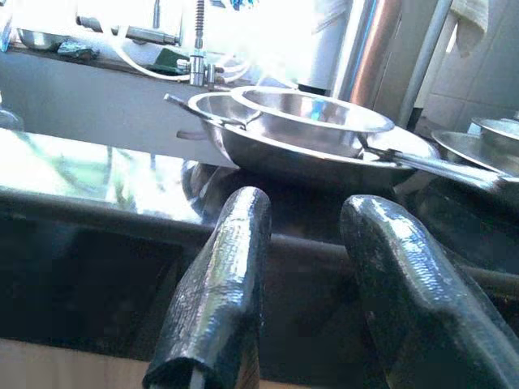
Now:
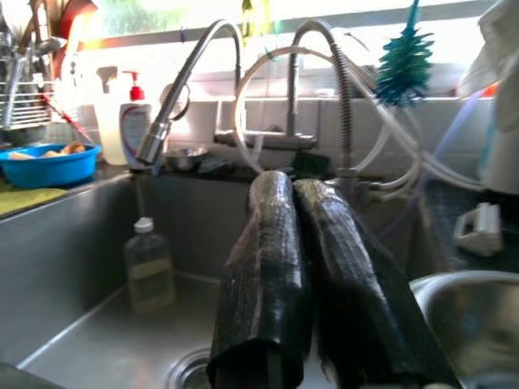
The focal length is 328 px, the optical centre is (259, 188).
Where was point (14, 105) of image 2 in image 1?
out of view
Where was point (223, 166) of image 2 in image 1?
[86, 50]
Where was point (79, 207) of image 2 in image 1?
out of view
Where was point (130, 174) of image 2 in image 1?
out of view
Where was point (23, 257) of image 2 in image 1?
out of view
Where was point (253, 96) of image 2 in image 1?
out of view
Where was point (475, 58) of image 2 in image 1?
out of view
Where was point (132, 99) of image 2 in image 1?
out of view
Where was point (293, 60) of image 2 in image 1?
out of view
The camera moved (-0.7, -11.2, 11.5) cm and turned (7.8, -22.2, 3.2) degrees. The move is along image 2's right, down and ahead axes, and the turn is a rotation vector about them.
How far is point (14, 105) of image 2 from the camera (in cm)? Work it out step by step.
Same point in image 1: out of view, so can't triangulate
Depth by eye ≈ 61.3 cm
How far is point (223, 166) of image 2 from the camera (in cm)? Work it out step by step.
Same point in image 1: (86, 50)
Lens distortion: small
With the camera's turn undone = (86, 50) rotated by (-7.8, 22.2, -3.2) degrees = (226, 117)
Shift in y = 117 - 166 = -49 px
Pixels from centre = 117 - 188 = -71 px
Depth = (focal length * move down - pixels from centre * move ahead) / shift = (328 * (-11.2) - (-71) * 11.5) / (-49) = (-3673.6 - (-816.5)) / (-49) = -2857.1 / (-49) = 58.3 cm
